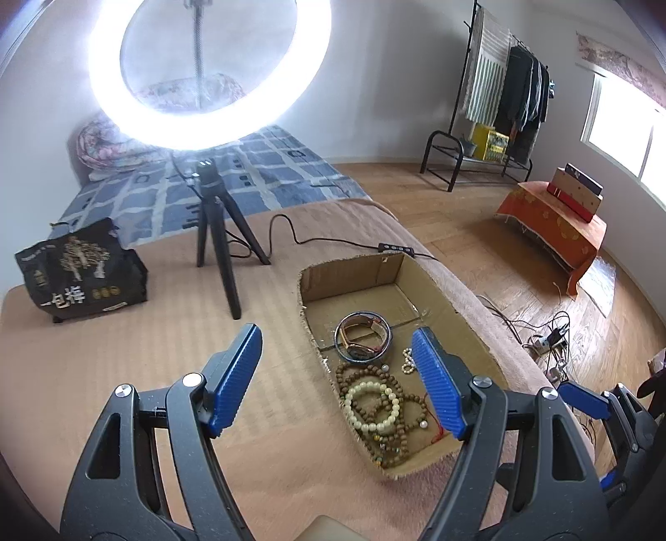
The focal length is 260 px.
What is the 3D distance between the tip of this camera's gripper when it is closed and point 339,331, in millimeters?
189

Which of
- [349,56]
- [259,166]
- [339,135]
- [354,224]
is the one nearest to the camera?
[354,224]

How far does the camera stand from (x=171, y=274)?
363 mm

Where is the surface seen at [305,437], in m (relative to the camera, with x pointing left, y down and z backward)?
(0.029, 0.178, -0.218)

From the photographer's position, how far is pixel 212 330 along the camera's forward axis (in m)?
0.30

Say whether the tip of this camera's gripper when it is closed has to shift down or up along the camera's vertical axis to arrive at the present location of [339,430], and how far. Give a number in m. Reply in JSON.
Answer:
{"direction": "down", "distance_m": 0.140}

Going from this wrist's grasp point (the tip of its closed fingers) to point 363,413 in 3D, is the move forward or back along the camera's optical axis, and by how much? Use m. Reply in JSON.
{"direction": "forward", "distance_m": 0.103}

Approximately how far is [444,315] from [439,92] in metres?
2.11

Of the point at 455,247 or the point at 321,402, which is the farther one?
the point at 455,247

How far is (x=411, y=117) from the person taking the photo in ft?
5.64

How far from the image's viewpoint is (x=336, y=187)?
0.68 meters

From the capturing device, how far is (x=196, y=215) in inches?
20.39

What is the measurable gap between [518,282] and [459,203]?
725 mm

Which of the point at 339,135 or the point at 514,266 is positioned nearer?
the point at 514,266

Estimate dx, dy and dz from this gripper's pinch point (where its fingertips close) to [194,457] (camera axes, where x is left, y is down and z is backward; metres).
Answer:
(0.034, 0.012, 0.089)

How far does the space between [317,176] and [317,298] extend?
0.50 m

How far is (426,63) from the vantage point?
1.42 m

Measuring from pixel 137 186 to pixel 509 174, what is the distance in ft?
11.21

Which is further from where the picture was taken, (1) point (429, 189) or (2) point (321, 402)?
(1) point (429, 189)

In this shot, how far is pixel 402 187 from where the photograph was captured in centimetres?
156.3

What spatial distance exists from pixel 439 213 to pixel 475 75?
1080 mm

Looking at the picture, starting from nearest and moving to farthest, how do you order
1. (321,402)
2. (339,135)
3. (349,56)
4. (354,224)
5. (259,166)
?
(321,402), (354,224), (259,166), (349,56), (339,135)

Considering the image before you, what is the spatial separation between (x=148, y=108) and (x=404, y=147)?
202.7 centimetres

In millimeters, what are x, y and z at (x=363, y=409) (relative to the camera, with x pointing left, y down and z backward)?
(-31, 154, -237)

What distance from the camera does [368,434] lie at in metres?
0.22

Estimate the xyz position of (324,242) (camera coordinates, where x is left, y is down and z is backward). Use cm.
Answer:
(1.8, -3.8, -47.1)

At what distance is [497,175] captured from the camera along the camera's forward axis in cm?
232.7
